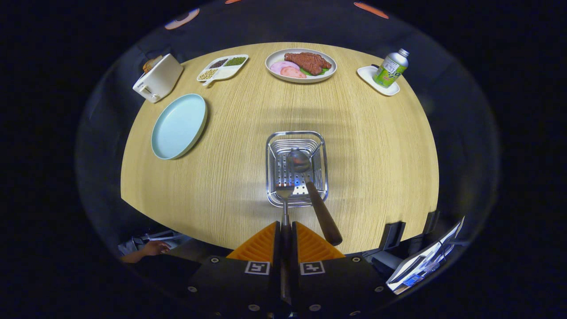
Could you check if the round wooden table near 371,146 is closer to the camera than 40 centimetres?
Yes.
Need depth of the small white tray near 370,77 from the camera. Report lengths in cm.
The depth is 31.6 centimetres.
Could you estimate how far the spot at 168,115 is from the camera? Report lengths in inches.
11.7 inches or so.
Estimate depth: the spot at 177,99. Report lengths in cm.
Approximately 28.4 centimetres.
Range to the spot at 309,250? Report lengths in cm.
It's 8.8 centimetres away.
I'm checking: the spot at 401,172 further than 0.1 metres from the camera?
Yes.
